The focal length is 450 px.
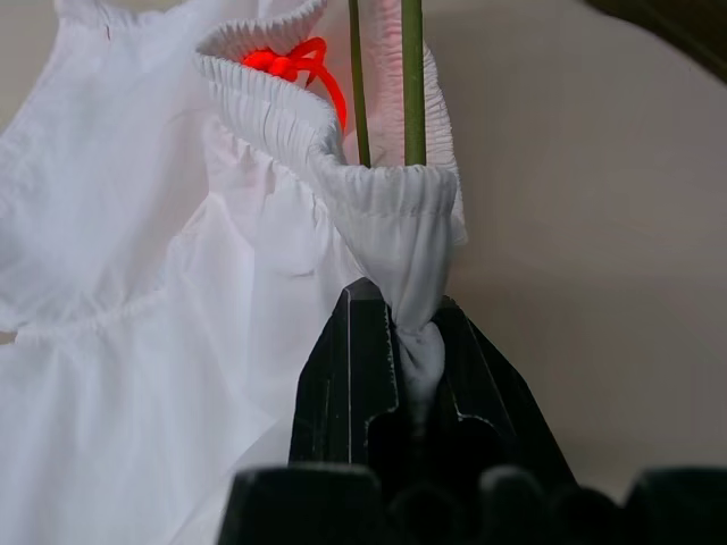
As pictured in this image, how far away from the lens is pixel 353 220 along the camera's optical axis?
6.5 centimetres

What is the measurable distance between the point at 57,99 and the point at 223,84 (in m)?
0.217

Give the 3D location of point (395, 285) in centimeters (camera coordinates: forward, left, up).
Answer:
(6.5, -0.5, -0.2)

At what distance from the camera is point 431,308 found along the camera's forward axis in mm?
65

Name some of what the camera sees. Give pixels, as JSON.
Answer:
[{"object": "wire hanger", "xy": [415, 91]}]

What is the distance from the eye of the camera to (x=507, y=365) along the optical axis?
0.209ft

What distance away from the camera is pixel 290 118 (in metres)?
0.096

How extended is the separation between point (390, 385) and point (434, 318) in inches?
0.51

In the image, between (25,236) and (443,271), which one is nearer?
(443,271)

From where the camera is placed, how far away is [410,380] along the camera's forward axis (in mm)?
63

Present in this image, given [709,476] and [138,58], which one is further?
[138,58]

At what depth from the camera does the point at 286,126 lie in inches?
3.86

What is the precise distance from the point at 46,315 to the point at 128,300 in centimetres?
4.4

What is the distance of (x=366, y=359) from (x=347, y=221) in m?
0.020

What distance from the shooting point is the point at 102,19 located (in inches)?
10.74

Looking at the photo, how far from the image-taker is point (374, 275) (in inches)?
2.64

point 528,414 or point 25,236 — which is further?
point 25,236

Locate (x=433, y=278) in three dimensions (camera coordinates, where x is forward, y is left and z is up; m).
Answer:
(0.064, -0.010, -0.001)
